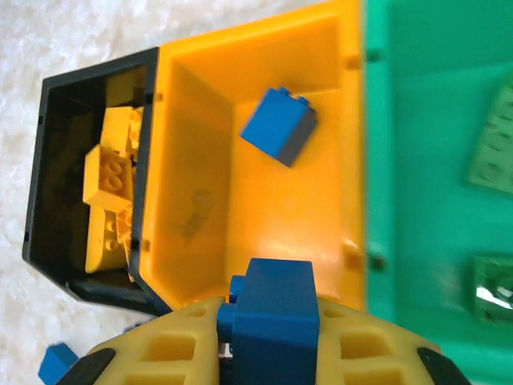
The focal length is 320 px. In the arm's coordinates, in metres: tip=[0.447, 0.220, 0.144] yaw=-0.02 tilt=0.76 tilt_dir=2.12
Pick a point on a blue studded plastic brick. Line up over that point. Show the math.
Blue studded plastic brick: pixel (276, 310)
Spot straight below the gripper: (344, 278)
Gap right in the image ≈ 0.015 m (as if seen from straight overhead; perspective puts the point's pixel left of the landing spot)
Gap up in the image ≈ 0.006 m (as if seen from straight overhead; perspective puts the point's pixel below the landing spot)
Image right, in the arm's axes = (cos(yaw), sin(yaw)) = (cos(-0.02), sin(-0.02)) = (1.000, -0.020)
Image up, in the arm's axes = (-sin(yaw), cos(yaw)) = (0.020, 1.000)
Move = gap right × image right + gap up × image up = 0.015 × (1.000, -0.020) + 0.006 × (0.020, 1.000) = (0.015, 0.006) m
New position = tip + move = (0.447, 0.220) + (0.015, 0.006) = (0.462, 0.226) m
Length of the move = √(0.015² + 0.006²) = 0.016 m
Lined up to begin with (within 0.02 m)? 0.016 < 0.02, so yes
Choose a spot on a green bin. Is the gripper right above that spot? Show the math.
Green bin: pixel (417, 160)
Spot straight below the gripper: (344, 278)
Gap right in the image ≈ 0.048 m
Gap up in the image ≈ 0.072 m
Image right, in the arm's axes = (cos(yaw), sin(yaw)) = (cos(-0.02), sin(-0.02)) = (1.000, -0.020)
Image up, in the arm's axes = (-sin(yaw), cos(yaw)) = (0.020, 1.000)
Move = gap right × image right + gap up × image up = 0.048 × (1.000, -0.020) + 0.072 × (0.020, 1.000) = (0.049, 0.071) m
New position = tip + move = (0.447, 0.220) + (0.049, 0.071) = (0.496, 0.291) m
Length of the move = √(0.049² + 0.071²) = 0.086 m
Lined up (within 0.02 m)? 0.086 ≥ 0.02, so no
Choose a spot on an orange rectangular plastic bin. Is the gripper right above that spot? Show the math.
Orange rectangular plastic bin: pixel (240, 208)
Spot straight below the gripper: (344, 278)
Gap right in the image ≈ -0.075 m
Gap up in the image ≈ 0.050 m
Image right, in the arm's axes = (cos(yaw), sin(yaw)) = (cos(-0.02), sin(-0.02)) = (1.000, -0.020)
Image up, in the arm's axes = (-sin(yaw), cos(yaw)) = (0.020, 1.000)
Move = gap right × image right + gap up × image up = -0.075 × (1.000, -0.020) + 0.050 × (0.020, 1.000) = (-0.074, 0.052) m
New position = tip + move = (0.447, 0.220) + (-0.074, 0.052) = (0.373, 0.272) m
Length of the move = √((-0.074)² + 0.052²) = 0.090 m
Lined up (within 0.02 m)? 0.090 ≥ 0.02, so no
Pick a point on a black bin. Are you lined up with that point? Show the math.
Black bin: pixel (68, 136)
Spot straight below the gripper: (344, 278)
Gap right in the image ≈ -0.202 m
Gap up in the image ≈ 0.109 m
Image right, in the arm's axes = (cos(yaw), sin(yaw)) = (cos(-0.02), sin(-0.02)) = (1.000, -0.020)
Image up, in the arm's axes = (-sin(yaw), cos(yaw)) = (0.020, 1.000)
Move = gap right × image right + gap up × image up = -0.202 × (1.000, -0.020) + 0.109 × (0.020, 1.000) = (-0.200, 0.113) m
New position = tip + move = (0.447, 0.220) + (-0.200, 0.113) = (0.247, 0.333) m
Length of the move = √((-0.200)² + 0.113²) = 0.230 m
Lined up (within 0.02 m)? 0.230 ≥ 0.02, so no
